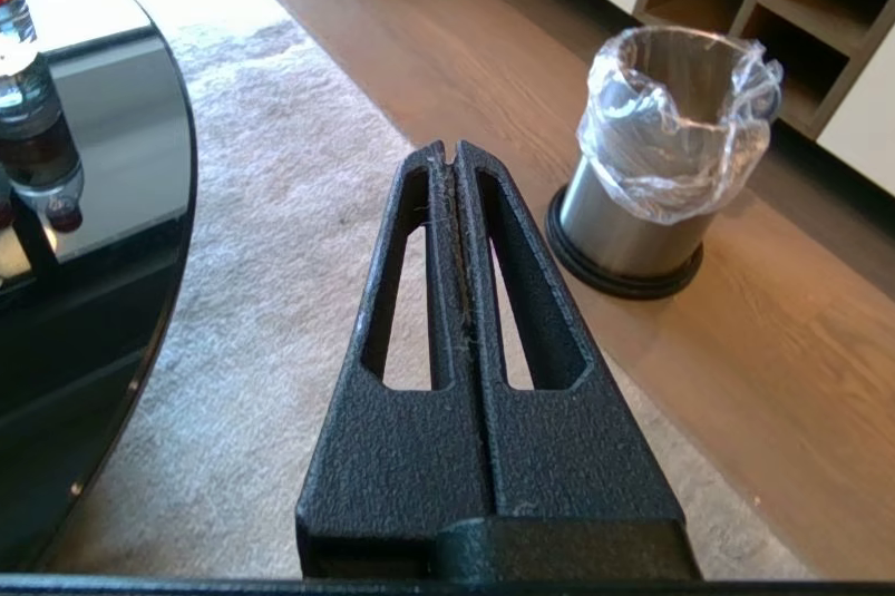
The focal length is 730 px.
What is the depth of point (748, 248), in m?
1.095
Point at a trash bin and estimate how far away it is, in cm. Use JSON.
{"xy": [612, 237], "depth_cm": 98.8}
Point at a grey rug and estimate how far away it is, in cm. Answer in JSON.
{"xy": [186, 510], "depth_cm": 78.9}
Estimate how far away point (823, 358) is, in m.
0.975
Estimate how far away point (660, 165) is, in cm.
82.3
